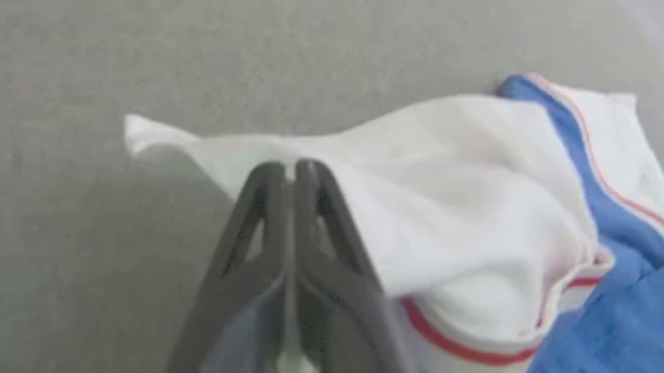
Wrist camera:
How far is it from the surface at 640,343 over to the surface at 348,307? Answer in inches. Answer: 10.3
How far is it from the surface at 104,235 over to the surface at 18,151? Answer in inches. Answer: 1.4
How far is it from the surface at 216,297 over to the surface at 377,345? Answer in inches. Answer: 0.8
